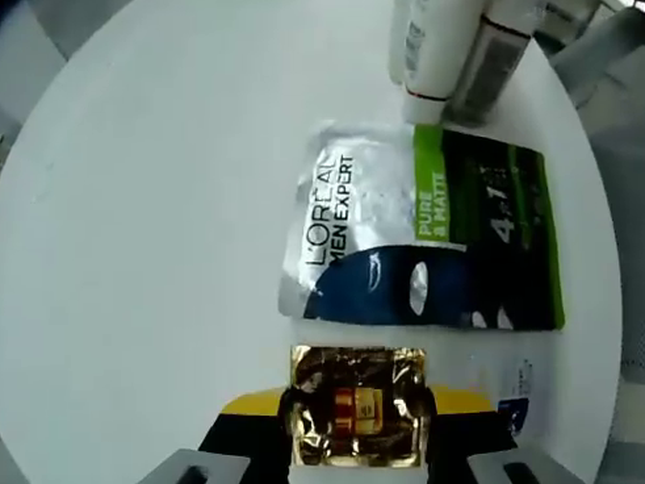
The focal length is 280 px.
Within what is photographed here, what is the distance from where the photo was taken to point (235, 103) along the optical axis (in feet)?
0.60

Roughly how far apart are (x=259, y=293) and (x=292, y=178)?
66mm

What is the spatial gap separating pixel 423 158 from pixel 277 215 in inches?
3.45

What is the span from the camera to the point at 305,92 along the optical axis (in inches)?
7.00

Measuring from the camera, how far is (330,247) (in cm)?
13.9

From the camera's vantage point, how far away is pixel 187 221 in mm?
155

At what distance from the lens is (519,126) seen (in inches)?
6.12

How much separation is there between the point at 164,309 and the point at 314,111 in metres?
0.15

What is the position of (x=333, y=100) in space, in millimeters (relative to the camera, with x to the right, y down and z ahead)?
(5, -96, 173)

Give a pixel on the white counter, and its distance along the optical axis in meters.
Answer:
(151, 211), 0.162 meters

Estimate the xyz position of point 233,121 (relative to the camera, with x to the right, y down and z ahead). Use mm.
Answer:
(-64, -85, 176)

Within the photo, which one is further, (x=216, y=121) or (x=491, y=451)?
(x=216, y=121)

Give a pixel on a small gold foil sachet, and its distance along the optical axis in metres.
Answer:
(357, 404), 0.117 metres

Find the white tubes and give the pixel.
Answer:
[434,15]

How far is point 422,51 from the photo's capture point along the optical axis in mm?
102

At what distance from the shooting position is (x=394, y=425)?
0.350ft

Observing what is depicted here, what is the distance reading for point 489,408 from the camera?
0.07 meters

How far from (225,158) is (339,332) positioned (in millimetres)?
126

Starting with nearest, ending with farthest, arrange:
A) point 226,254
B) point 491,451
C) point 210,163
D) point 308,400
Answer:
1. point 491,451
2. point 308,400
3. point 226,254
4. point 210,163

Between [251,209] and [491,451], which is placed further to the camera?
[251,209]
